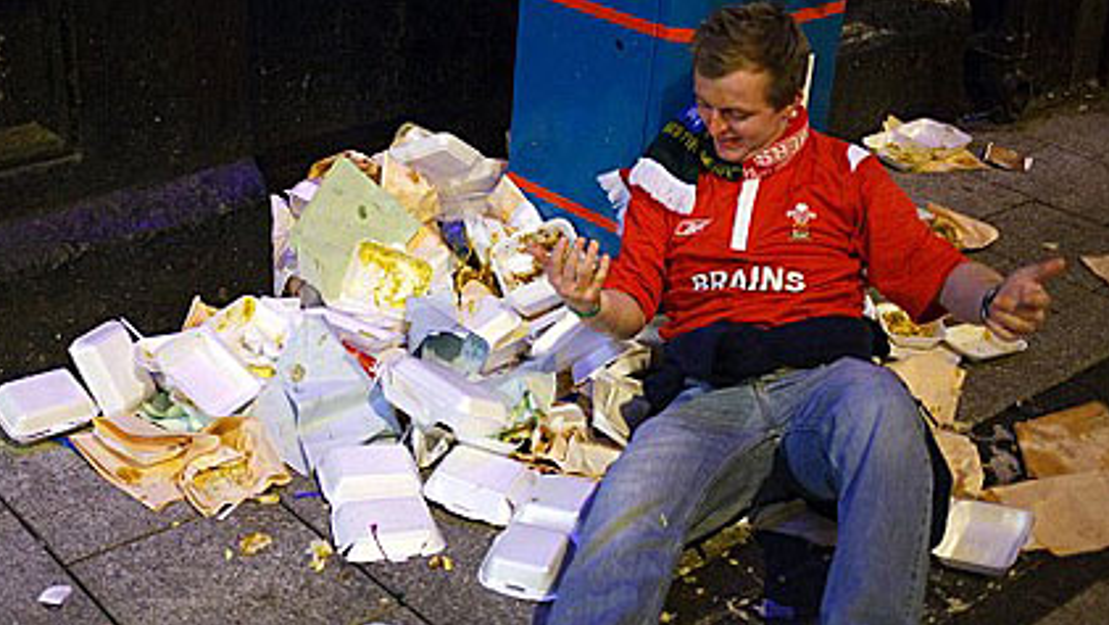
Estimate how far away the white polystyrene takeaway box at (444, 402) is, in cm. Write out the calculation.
Edges: (379, 371), (508, 425)
True span ≈ 35.1 cm
Span in pixels = sqrt((508 - 379)^2 + (425 - 371)^2) = 140 px
Focal length ≈ 1570 px
Distance from the camera = focal length * true span / span in pixels = 1570 * 35.1 / 140 = 393.6 cm
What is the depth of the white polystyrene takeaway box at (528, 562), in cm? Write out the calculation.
Edges: (535, 524), (510, 598)
True span ≈ 17.3 cm
Span in pixels = sqrt((535 - 510)^2 + (598 - 524)^2) = 78 px
Distance from the camera = focal length * true span / span in pixels = 1570 * 17.3 / 78 = 348.2 cm
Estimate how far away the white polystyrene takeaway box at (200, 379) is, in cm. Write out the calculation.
Edges: (168, 337), (241, 411)
True span ≈ 27.1 cm
Span in pixels = sqrt((241 - 168)^2 + (411 - 337)^2) = 104 px
Distance from the camera = focal length * true span / span in pixels = 1570 * 27.1 / 104 = 409.1 cm
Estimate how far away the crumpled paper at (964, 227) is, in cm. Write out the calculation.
Edges: (919, 209), (998, 239)
True span ≈ 27.6 cm
Span in pixels = sqrt((998 - 919)^2 + (239 - 209)^2) = 85 px
Distance from the camera = focal length * true span / span in pixels = 1570 * 27.6 / 85 = 509.8 cm
